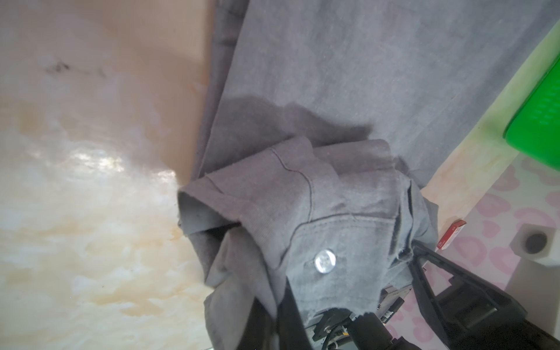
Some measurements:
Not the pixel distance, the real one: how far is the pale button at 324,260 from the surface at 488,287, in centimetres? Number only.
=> 17.5
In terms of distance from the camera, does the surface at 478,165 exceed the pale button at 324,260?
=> yes
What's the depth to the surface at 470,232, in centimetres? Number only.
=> 50.2
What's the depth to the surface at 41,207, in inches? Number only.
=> 3.5
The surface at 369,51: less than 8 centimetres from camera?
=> no
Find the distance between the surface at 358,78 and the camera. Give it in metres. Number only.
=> 0.121
